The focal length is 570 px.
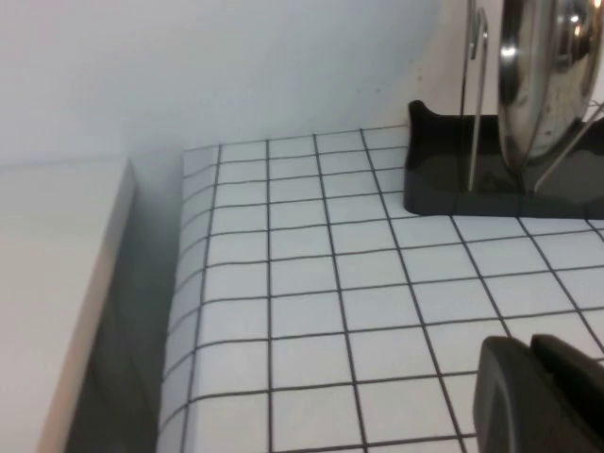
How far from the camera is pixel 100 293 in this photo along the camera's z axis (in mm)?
435

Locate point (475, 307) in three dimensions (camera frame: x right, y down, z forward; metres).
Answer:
(0.114, 0.047, 0.369)

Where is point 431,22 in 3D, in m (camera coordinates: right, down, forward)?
(0.124, -0.198, 0.536)

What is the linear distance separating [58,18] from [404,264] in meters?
0.36

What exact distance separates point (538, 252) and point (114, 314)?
1.538 feet

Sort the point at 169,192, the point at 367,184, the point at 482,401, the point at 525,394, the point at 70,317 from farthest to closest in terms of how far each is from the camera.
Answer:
the point at 169,192 > the point at 367,184 > the point at 70,317 > the point at 482,401 > the point at 525,394

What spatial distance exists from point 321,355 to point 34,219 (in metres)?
0.30

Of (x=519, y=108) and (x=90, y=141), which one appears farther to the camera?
(x=90, y=141)

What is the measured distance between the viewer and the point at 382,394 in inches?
12.54

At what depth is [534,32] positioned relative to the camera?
1.208ft

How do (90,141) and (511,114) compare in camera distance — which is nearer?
(511,114)

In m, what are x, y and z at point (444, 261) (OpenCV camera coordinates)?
(0.105, 0.020, 0.408)

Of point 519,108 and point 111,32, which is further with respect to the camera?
point 111,32

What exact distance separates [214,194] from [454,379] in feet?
0.89

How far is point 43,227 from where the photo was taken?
482 millimetres

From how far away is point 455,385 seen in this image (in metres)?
0.32

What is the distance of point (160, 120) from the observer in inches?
22.17

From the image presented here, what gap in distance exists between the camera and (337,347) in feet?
1.14

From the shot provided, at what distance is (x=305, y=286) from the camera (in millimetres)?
397

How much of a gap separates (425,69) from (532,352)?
50.3cm

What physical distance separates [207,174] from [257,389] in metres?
0.26

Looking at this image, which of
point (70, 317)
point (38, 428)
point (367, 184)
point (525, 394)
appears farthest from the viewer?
point (367, 184)

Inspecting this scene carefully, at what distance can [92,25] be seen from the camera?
504 millimetres
